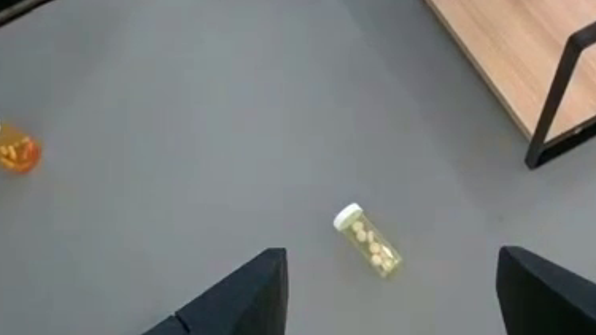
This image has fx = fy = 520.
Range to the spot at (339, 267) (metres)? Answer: about 0.431 metres
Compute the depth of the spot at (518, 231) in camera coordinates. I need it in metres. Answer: about 0.401 metres
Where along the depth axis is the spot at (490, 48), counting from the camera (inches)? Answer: about 16.6 inches
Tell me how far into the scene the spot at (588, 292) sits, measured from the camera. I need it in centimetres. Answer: about 7.6 centimetres
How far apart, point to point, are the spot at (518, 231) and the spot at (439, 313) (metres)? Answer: about 0.093 metres
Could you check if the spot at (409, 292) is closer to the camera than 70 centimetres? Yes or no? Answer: yes
